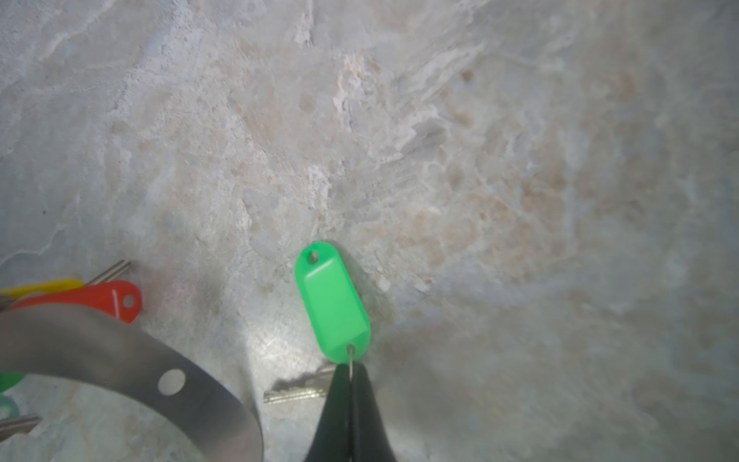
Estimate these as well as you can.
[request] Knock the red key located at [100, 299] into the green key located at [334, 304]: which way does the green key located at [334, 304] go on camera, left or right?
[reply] right
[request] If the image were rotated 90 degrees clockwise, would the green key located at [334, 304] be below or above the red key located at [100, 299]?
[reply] below
